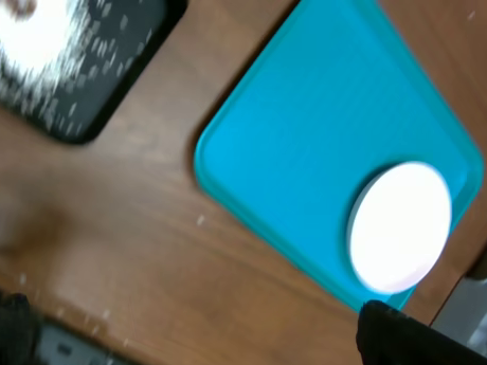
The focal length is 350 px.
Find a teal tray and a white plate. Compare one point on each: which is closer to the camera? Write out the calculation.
Teal tray: pixel (336, 112), depth ≈ 42.9 cm
White plate: pixel (401, 213), depth ≈ 48.8 cm
Comparison: 42.9 < 48.8
Closer: teal tray
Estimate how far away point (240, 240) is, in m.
0.413
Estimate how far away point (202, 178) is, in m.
0.375
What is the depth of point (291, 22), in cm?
38.3
